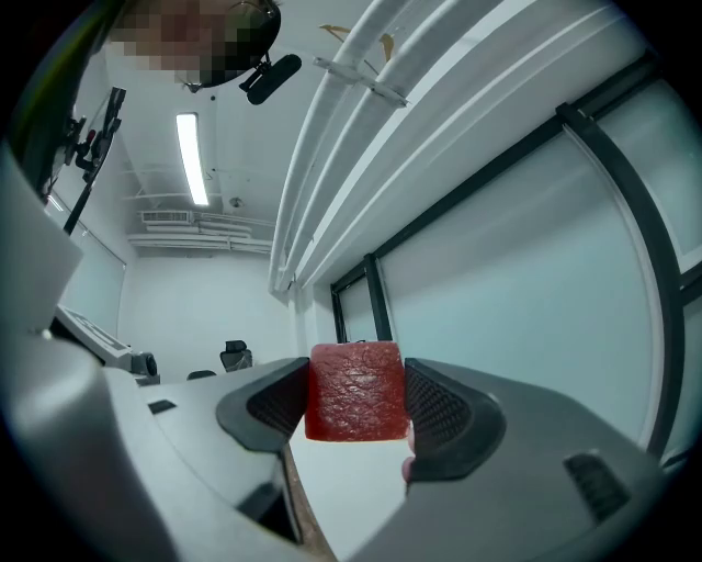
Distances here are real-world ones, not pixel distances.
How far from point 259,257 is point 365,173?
2825mm

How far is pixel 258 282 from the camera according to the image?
2.83 meters

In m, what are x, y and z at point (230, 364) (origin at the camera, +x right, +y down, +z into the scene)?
(-1.761, 1.212, 1.883)

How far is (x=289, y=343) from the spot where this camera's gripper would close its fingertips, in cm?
307.8

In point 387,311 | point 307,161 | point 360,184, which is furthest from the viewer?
point 387,311

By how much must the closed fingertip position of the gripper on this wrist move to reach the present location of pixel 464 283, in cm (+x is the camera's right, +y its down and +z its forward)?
(63.3, -2.9, 74.8)

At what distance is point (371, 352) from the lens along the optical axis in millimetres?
101

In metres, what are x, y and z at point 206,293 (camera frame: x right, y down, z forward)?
(-2.577, 0.245, 2.322)

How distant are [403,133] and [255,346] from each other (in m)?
3.23

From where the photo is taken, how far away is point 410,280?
4.003 feet

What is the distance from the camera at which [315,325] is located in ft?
6.85

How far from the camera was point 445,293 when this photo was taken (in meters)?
0.96

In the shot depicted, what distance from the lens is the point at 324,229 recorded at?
1.49 m

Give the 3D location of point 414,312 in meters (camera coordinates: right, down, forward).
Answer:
(0.435, 0.243, 1.181)

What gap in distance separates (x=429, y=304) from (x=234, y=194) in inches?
119.59

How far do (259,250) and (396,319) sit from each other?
102.67 inches

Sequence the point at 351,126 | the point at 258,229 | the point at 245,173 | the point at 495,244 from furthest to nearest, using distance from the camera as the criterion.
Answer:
1. the point at 258,229
2. the point at 245,173
3. the point at 495,244
4. the point at 351,126

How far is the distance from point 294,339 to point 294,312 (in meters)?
0.44

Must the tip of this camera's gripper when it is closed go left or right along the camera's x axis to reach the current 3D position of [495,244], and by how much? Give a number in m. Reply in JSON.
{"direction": "right", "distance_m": 0.728}

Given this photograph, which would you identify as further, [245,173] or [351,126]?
[245,173]

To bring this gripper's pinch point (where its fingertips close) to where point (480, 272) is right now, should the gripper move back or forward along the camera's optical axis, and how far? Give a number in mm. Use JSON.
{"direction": "forward", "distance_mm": 666}

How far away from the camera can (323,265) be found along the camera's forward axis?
6.310 ft

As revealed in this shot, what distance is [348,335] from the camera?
212.3cm

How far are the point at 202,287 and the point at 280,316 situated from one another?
1.52 meters

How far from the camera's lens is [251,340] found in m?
2.45

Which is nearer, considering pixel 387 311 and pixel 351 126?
pixel 351 126

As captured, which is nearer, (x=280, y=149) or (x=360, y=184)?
(x=360, y=184)
